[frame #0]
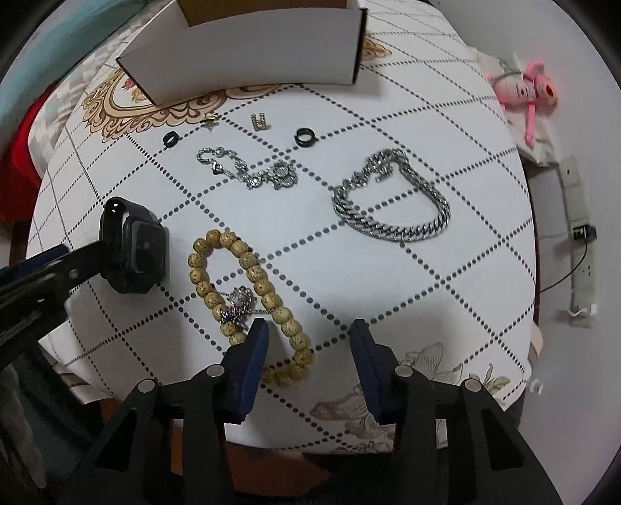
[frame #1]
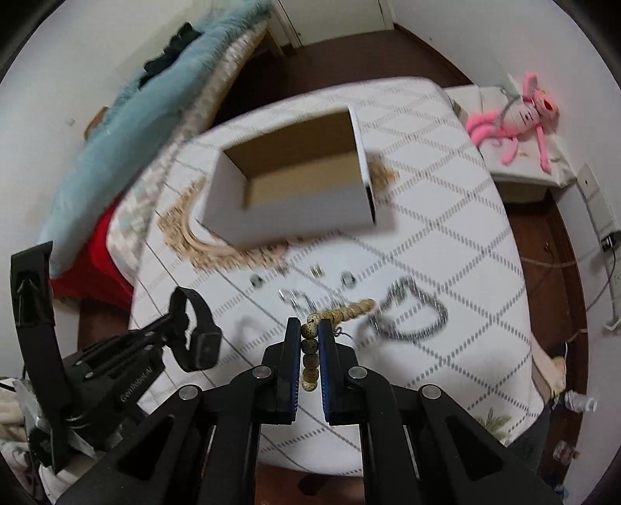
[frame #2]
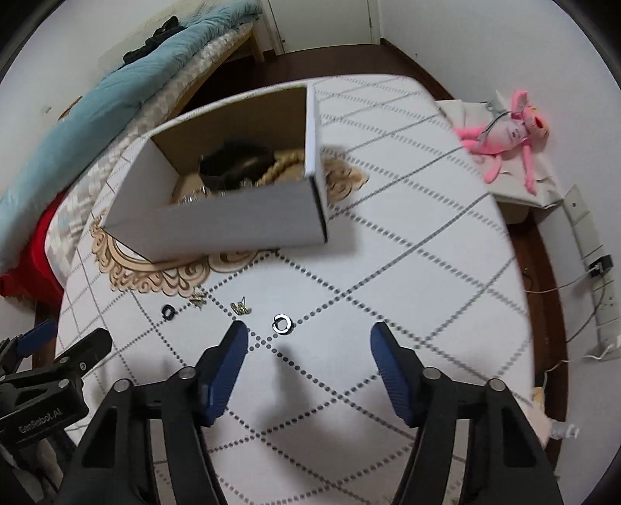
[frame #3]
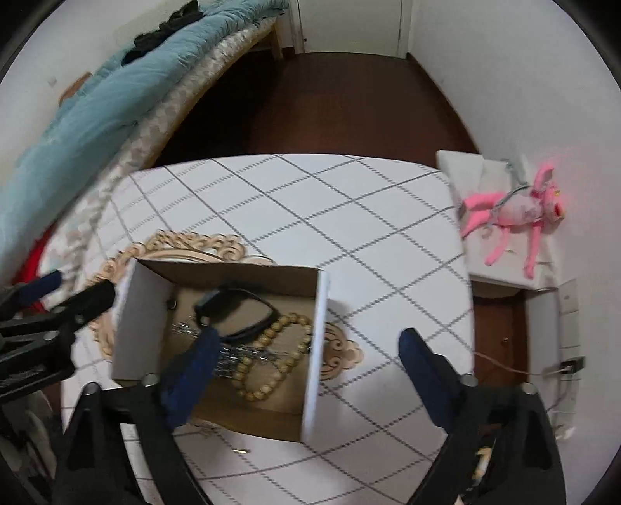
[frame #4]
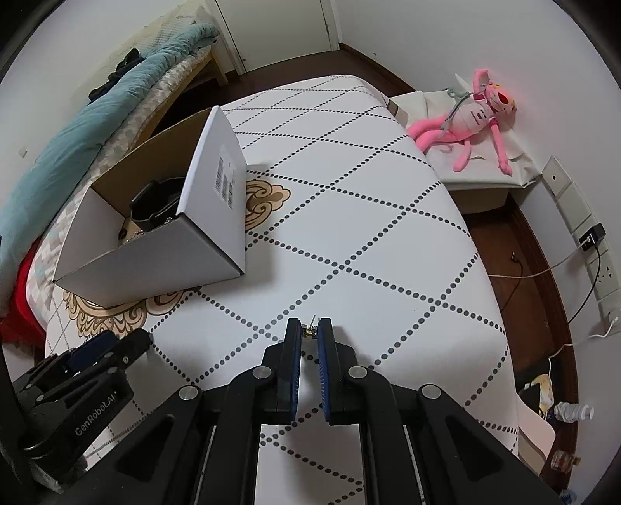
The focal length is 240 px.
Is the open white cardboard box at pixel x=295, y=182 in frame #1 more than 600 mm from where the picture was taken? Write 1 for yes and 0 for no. 0
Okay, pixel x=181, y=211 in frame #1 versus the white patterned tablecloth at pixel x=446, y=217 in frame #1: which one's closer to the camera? white patterned tablecloth at pixel x=446, y=217 in frame #1
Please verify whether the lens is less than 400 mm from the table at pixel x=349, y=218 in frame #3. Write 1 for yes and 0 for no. 1
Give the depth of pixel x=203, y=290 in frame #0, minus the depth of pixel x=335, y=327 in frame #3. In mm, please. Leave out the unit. -86
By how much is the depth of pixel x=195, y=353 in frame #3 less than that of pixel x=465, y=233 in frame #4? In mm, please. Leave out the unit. 50
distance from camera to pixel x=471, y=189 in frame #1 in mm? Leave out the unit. 215
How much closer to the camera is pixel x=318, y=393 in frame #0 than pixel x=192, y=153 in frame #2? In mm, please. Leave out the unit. 93
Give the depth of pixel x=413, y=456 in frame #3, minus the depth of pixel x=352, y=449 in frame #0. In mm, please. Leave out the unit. 41
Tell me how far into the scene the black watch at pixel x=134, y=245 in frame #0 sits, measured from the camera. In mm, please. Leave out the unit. 105
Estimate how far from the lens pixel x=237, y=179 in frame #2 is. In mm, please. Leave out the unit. 195
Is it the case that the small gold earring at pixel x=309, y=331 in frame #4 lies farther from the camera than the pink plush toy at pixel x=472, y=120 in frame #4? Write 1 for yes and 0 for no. 0
